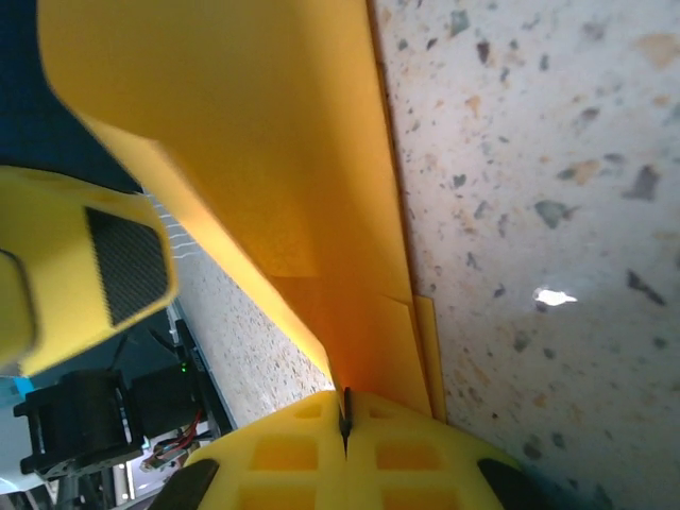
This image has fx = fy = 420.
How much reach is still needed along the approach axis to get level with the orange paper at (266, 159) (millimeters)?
Approx. 11 mm.
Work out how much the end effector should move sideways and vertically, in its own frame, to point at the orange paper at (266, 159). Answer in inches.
The gripper should go 0.6 in left and 2.1 in up.
